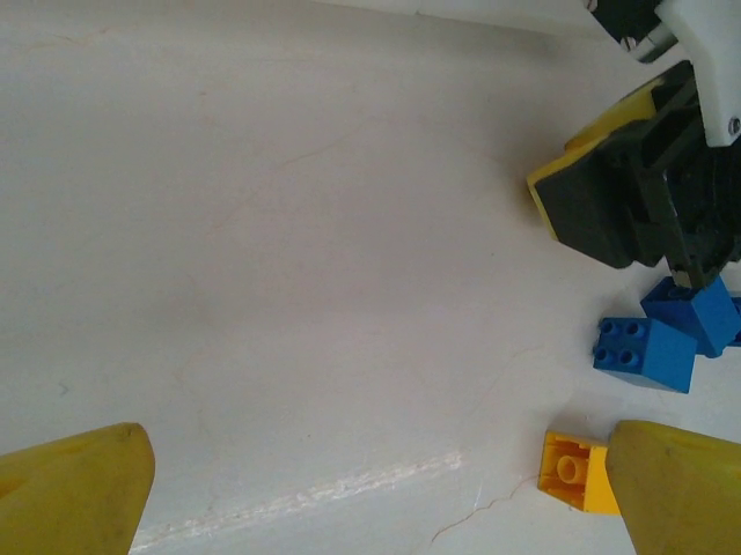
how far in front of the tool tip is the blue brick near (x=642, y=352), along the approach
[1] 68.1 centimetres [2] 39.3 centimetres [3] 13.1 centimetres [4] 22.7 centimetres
3
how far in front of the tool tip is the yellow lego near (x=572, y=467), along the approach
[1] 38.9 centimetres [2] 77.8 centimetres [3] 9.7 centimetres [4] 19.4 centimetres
3
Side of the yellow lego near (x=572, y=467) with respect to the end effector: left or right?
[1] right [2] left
1
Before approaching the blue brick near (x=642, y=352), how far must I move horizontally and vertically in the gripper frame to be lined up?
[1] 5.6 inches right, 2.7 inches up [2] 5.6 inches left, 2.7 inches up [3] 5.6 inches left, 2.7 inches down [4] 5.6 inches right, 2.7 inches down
4
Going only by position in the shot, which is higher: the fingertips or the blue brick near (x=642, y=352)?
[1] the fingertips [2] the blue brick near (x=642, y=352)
2
